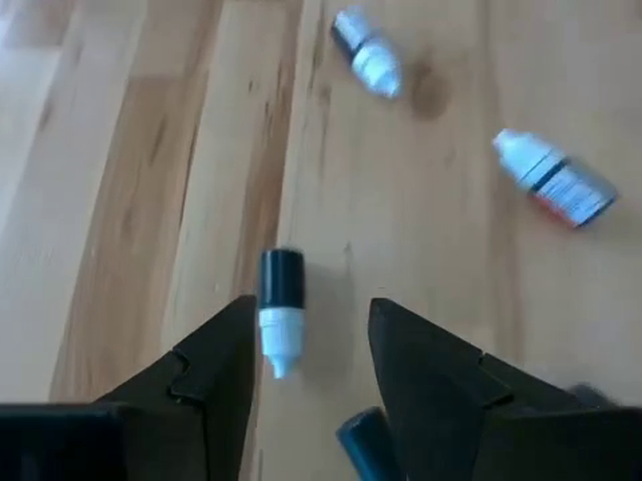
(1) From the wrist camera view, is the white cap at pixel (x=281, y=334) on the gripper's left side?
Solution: yep
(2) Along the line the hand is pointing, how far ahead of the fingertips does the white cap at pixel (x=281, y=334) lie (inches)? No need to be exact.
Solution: Around 2 in to go.
